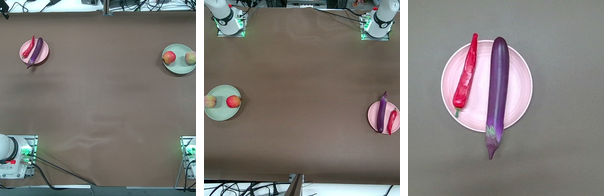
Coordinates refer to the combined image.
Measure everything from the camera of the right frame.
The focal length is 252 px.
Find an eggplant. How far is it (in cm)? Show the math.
Location: (497, 88)
Opposite edges: (493, 156), (501, 37)
Apparent span = sqrt((501 - 493)^2 + (156 - 37)^2) = 119 px
Real span: about 24.2 cm
Depth = focal length * real span / apparent span = 252 * 24.2 / 119 = 51.2 cm
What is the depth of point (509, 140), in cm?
57.4
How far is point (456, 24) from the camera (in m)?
0.548
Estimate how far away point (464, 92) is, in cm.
53.5
